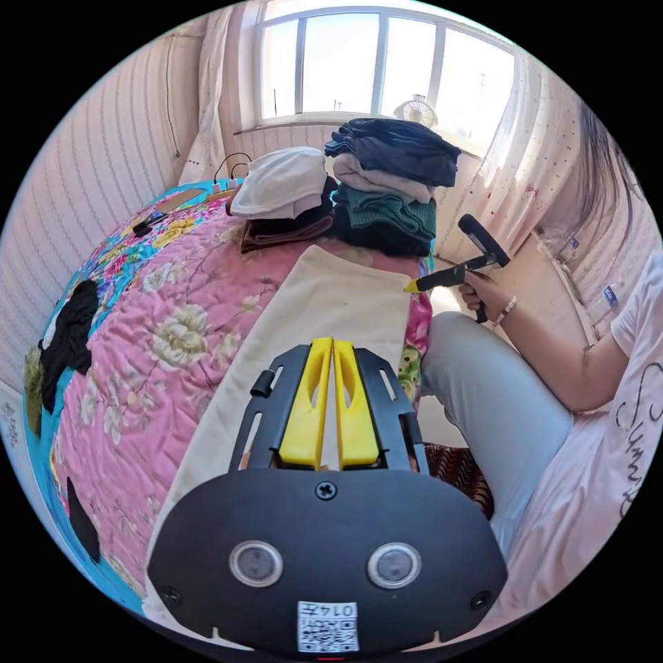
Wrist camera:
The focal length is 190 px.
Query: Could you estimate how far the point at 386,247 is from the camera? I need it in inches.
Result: 19.1 in.
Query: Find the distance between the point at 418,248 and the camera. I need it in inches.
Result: 18.7 in.
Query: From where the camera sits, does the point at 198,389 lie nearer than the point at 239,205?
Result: Yep.
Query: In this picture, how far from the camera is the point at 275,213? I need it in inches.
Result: 16.3 in.
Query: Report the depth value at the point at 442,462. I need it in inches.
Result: 17.7 in.
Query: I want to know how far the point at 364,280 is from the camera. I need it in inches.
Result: 15.9 in.
